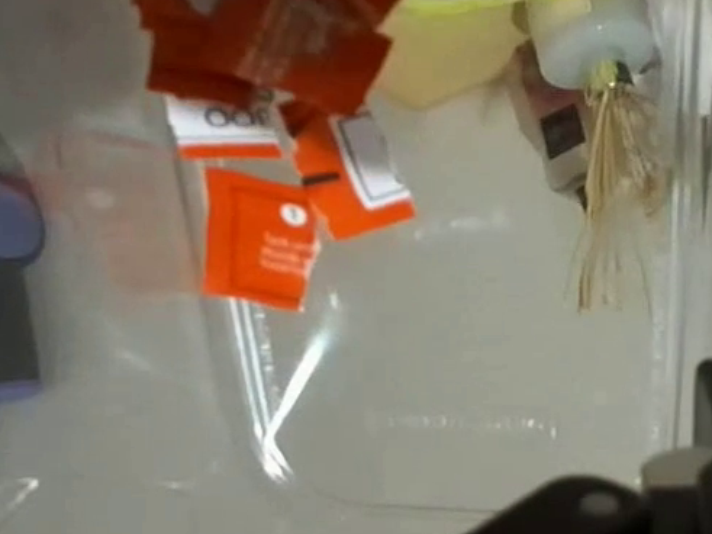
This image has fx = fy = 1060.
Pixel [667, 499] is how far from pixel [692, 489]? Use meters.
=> 0.004
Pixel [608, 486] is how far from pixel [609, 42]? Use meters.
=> 0.602
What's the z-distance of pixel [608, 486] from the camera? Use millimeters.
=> 117
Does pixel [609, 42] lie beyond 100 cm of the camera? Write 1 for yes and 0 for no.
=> 0
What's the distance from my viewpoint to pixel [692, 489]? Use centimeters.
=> 12.4
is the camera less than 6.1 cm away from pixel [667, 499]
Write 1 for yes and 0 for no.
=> 0
